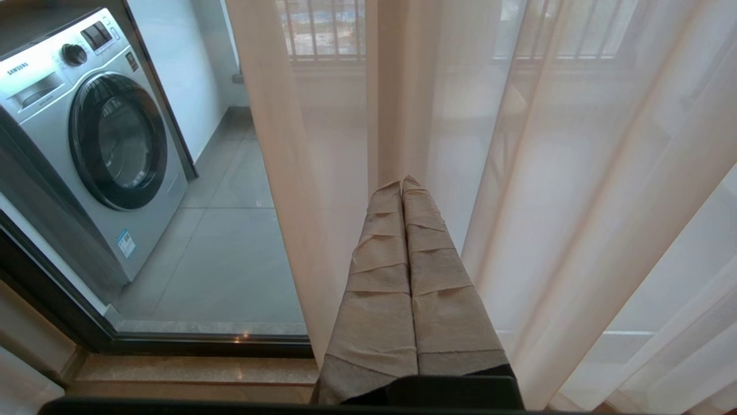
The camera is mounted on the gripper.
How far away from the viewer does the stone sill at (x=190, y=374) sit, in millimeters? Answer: 1077 mm
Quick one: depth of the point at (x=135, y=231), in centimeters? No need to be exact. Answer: 127 cm
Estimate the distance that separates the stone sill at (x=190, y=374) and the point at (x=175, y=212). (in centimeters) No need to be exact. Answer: 70 cm
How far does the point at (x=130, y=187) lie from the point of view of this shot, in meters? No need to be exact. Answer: 1.22 m
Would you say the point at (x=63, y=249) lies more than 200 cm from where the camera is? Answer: no
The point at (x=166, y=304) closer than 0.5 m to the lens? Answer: no
